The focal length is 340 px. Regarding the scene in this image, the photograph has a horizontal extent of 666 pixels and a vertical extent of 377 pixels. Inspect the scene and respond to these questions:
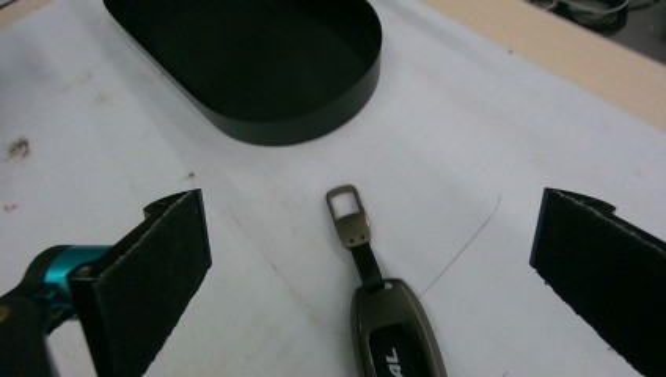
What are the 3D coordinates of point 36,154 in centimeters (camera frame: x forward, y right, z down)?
(27.0, -23.6, -2.6)

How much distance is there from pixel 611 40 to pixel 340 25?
48.70 inches

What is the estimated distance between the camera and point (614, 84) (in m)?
0.264

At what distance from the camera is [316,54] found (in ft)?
0.929

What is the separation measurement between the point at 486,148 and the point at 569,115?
0.065 meters

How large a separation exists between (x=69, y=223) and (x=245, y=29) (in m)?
0.212

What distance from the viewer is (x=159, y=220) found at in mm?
71

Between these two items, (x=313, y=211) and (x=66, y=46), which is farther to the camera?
(x=66, y=46)

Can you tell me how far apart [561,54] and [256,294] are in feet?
1.001

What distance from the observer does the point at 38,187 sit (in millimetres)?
254

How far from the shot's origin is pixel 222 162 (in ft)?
0.806

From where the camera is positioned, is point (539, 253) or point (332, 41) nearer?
point (539, 253)

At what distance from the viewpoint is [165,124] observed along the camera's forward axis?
0.879 feet

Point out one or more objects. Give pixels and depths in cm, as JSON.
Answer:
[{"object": "black oval tray", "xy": [259, 63], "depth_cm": 28.6}]

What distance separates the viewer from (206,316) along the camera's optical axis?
197 mm

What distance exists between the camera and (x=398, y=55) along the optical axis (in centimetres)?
27.6

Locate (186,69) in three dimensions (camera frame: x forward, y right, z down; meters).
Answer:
(0.294, -0.127, -0.102)

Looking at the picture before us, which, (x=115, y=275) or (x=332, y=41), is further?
(x=332, y=41)
